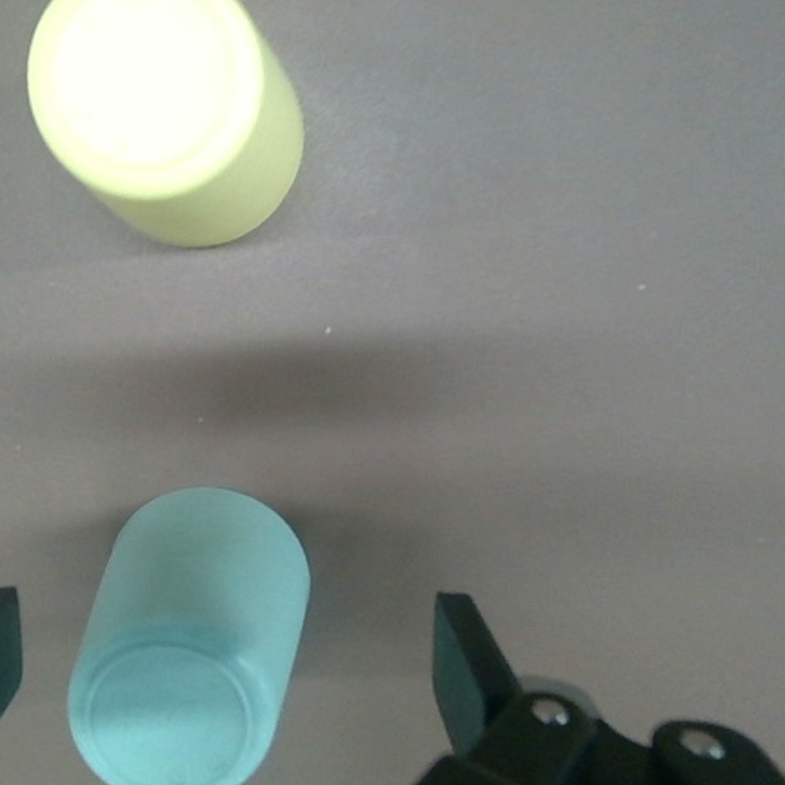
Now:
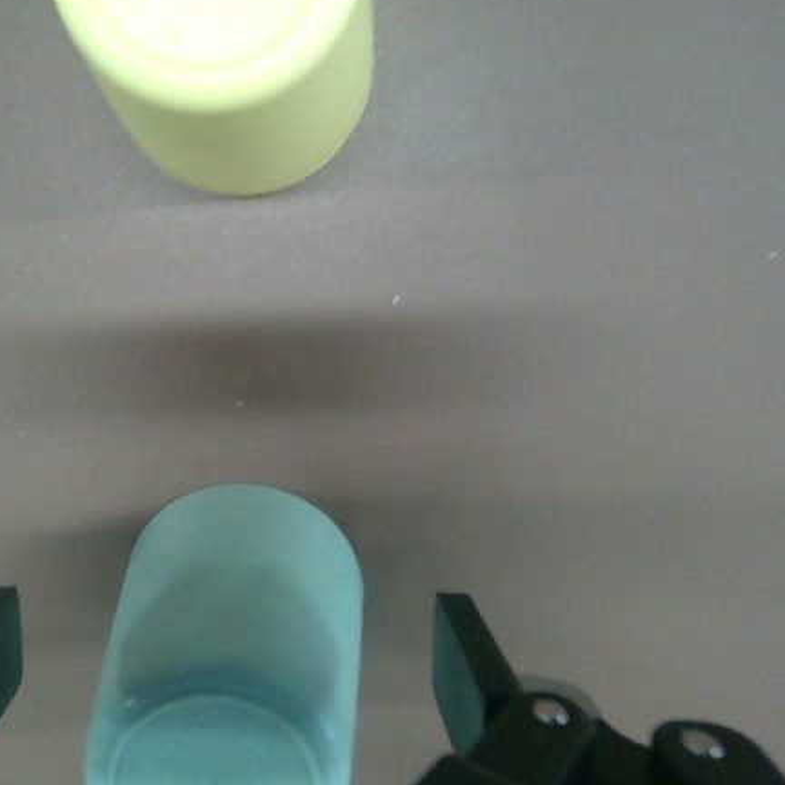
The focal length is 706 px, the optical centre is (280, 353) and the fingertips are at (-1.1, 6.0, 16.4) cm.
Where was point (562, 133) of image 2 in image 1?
[461, 190]
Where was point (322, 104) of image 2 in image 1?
[247, 183]
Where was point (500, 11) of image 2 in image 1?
[405, 93]
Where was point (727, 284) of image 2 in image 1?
[608, 311]
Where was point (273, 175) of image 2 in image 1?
[221, 231]
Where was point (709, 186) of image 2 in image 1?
[587, 230]
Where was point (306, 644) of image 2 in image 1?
[247, 614]
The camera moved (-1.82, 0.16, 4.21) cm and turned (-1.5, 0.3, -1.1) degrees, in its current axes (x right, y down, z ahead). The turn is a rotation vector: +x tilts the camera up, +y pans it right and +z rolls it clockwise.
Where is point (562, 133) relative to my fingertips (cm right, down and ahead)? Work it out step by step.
Match in image 1: (461, 190)
Lens distortion: small
Without the rotation = (461, 190) rotated by (1.5, -0.3, 1.1) degrees = (461, 174)
Parallax in x = 461 - 562 = -101 px
Pixels from centre = 461 - 280 = 181 px
Depth = (focal length * move right - pixels from centre * move ahead) / parallax = (706 * (-1.82) - 181 * 4.21) / (-101) = (-1284.92 - 762.01) / (-101) = -2046.93 / (-101) = 20.3 cm
Right of the camera = (x - centre x) * depth / focal length = (562 - 280) * 20.3 / 706 = 8.1 cm
Down from the camera = (y - centre y) * depth / focal length = (133 - 353) * 20.3 / 706 = -6.3 cm
From the fingertips = (right, down, depth) - fingertips = (8.1, -6.3, 20.3) - (-1.1, 6.0, 16.4) = (9.2, -12.3, 3.9) cm
Would the fingertips close on that exact spot? no
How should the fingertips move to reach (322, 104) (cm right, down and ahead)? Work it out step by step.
Match in image 1: (247, 183)
Lens distortion: small
Without the rotation = (247, 183) rotated by (1.5, -0.3, 1.1) degrees = (247, 163)
Parallax in x = 247 - 322 = -75 px
Pixels from centre = 247 - 280 = -33 px
Depth = (focal length * move right - pixels from centre * move ahead) / parallax = (706 * (-1.82) - (-33) * 4.21) / (-75) = (-1284.92 - (-138.93)) / (-75) = -1145.99 / (-75) = 15.3 cm
Right of the camera = (x - centre x) * depth / focal length = (322 - 280) * 15.3 / 706 = 0.9 cm
Down from the camera = (y - centre y) * depth / focal length = (104 - 353) * 15.3 / 706 = -5.4 cm
From the fingertips = (right, down, depth) - fingertips = (0.9, -5.4, 15.3) - (-1.1, 6.0, 16.4) = (2.0, -11.4, -1.1) cm
Would the fingertips close on that exact spot? no
